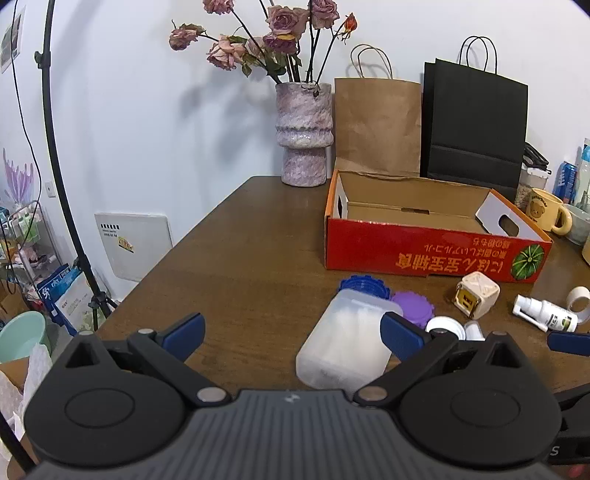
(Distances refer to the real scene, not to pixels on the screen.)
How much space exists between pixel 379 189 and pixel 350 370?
0.401 m

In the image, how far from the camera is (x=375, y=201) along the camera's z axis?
1.693ft

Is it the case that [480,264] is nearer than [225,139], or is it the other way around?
[480,264]

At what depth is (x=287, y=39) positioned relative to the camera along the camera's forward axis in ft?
1.294

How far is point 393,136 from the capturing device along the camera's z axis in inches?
22.27

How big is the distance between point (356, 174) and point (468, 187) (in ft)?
0.758

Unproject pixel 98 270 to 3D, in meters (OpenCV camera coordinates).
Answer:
(-1.006, 0.126, 1.165)

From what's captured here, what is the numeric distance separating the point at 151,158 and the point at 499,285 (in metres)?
0.974

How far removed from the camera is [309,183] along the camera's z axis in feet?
2.059

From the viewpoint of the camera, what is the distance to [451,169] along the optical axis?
53.0cm

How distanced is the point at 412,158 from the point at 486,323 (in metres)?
0.446

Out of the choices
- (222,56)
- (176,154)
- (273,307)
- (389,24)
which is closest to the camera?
(273,307)

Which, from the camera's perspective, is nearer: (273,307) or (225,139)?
(273,307)

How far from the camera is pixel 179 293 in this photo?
305 mm

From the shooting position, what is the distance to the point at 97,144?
2.653 feet

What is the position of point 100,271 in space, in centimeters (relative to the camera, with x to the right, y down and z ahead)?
(-99.3, 12.7, 116.2)

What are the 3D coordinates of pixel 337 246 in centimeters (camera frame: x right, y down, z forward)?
(5.3, 0.0, 32.2)

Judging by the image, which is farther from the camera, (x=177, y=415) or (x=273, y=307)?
(x=273, y=307)

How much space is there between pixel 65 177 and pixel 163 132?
67.4 cm

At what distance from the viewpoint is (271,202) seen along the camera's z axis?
0.549m

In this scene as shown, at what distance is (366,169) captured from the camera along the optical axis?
620 millimetres

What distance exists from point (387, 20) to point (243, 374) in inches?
30.10

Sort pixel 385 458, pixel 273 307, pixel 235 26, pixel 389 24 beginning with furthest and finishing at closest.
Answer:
pixel 235 26 → pixel 389 24 → pixel 273 307 → pixel 385 458
